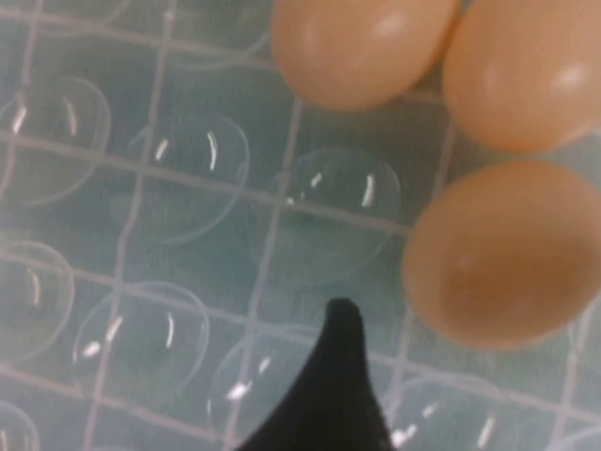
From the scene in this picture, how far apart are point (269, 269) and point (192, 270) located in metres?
0.028

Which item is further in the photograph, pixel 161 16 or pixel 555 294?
pixel 161 16

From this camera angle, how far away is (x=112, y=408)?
207mm

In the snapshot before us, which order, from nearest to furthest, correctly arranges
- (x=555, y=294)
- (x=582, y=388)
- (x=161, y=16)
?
(x=555, y=294) → (x=582, y=388) → (x=161, y=16)

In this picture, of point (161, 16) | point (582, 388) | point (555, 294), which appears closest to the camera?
point (555, 294)

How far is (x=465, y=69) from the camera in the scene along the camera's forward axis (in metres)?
0.149

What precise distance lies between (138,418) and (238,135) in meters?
0.107

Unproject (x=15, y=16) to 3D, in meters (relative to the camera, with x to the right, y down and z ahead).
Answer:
(-0.103, -0.080, 0.211)

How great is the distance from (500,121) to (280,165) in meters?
0.074

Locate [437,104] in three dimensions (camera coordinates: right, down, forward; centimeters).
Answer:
(4.6, -4.1, 18.3)

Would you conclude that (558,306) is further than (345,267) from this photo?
No

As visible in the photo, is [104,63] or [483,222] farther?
[104,63]

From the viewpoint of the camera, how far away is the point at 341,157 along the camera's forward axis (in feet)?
0.620

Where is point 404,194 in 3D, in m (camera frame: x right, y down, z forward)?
(0.036, -0.012, 0.185)

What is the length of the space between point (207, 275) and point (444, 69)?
0.336 ft

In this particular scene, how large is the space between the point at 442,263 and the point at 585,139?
0.221ft

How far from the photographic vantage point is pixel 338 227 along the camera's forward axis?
18.9 cm

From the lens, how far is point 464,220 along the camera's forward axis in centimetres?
14.4

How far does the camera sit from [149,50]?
0.202m

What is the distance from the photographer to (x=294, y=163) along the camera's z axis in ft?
0.630

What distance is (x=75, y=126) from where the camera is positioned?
208mm

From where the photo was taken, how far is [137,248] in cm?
20.3
